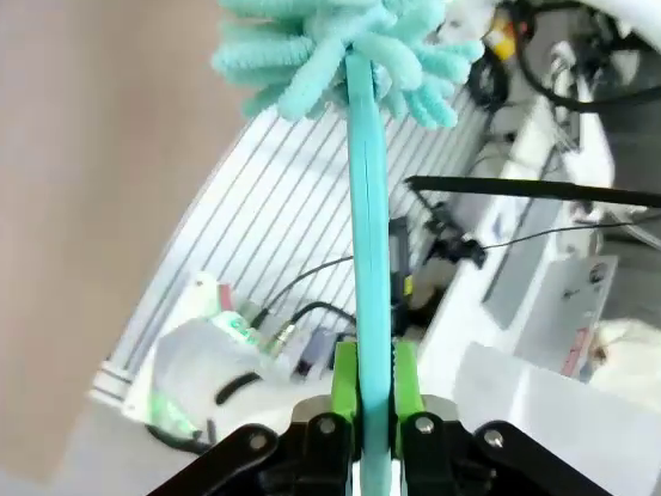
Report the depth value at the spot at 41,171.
342 millimetres
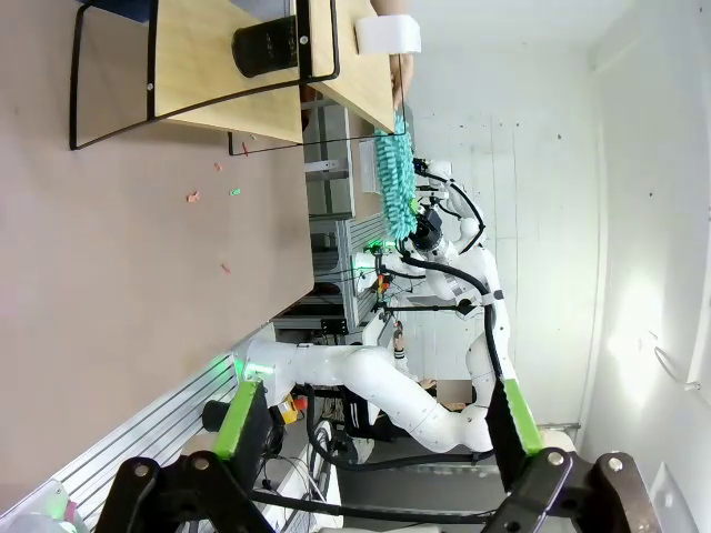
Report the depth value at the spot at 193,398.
874 millimetres
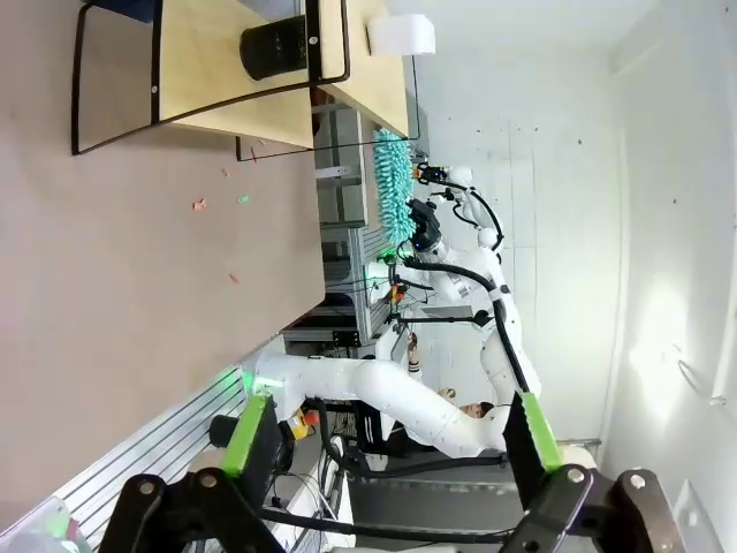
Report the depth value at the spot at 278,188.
951 millimetres
